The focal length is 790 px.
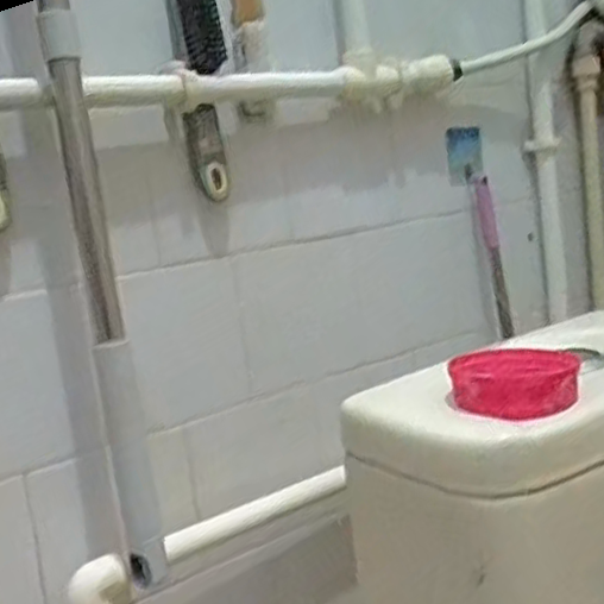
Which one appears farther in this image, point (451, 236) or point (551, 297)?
point (551, 297)

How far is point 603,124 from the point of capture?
3.520 feet

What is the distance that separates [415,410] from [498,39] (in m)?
0.63

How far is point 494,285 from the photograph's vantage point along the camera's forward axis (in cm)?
96.8

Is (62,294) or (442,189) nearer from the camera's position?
(62,294)

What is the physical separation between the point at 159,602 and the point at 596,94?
2.733ft

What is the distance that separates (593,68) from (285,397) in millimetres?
623

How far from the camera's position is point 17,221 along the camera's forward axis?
0.66 metres

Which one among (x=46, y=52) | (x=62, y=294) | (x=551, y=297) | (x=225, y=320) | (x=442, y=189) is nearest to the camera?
(x=46, y=52)

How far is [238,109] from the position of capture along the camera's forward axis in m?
0.77

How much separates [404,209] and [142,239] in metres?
0.34

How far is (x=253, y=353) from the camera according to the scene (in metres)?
0.81

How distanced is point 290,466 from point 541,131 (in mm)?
551

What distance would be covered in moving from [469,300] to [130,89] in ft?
1.59

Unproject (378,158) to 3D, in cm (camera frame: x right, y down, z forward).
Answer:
(8.7, -16.2, 88.9)

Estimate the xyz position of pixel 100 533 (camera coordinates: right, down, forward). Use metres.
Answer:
(-0.179, 0.205, 0.717)

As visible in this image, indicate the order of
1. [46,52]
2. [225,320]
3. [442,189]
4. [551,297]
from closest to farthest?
[46,52] → [225,320] → [442,189] → [551,297]

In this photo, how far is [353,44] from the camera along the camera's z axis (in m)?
0.82

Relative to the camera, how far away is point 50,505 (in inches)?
27.47

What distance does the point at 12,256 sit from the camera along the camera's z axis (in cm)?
66.1

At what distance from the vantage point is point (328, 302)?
0.88 m

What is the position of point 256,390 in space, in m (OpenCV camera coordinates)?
(-0.046, 0.090, 0.813)

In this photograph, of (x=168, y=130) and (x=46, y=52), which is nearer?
(x=46, y=52)
